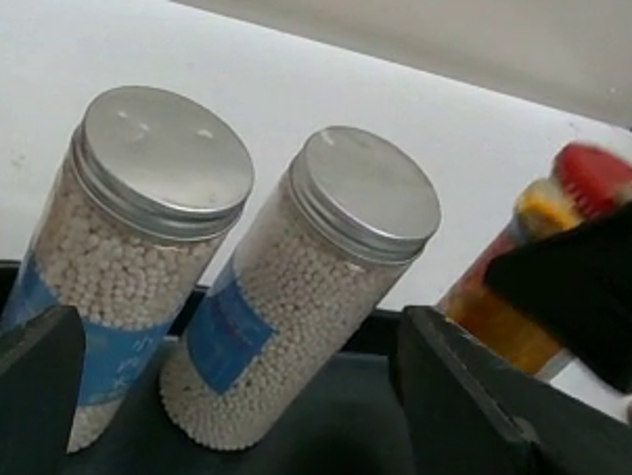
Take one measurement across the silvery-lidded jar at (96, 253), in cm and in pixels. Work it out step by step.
True span ~ 5.4 cm
Edge pixels: (41, 220), (180, 305)
Span in the image = sqrt((180 - 41)**2 + (305 - 220)**2) = 163 px
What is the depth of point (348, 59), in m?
0.69
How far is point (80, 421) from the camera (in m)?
0.31
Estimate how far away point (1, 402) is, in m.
0.11
